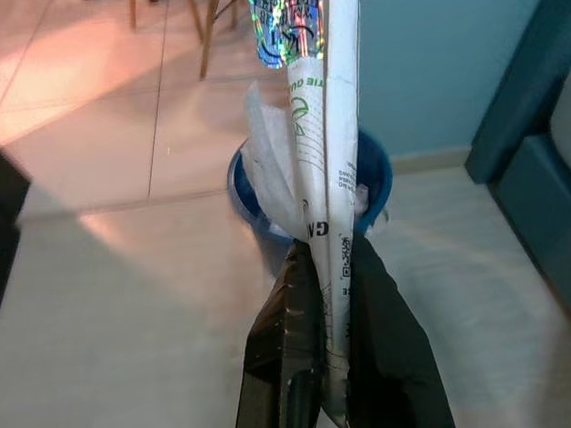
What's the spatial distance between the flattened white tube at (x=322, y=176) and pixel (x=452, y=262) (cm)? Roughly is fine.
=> 87 cm
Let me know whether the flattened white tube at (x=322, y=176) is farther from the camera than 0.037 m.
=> yes
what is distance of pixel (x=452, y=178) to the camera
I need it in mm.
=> 987 mm
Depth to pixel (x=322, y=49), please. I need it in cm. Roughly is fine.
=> 10 cm
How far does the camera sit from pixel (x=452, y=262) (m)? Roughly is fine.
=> 0.86 m
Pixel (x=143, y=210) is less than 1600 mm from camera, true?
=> yes
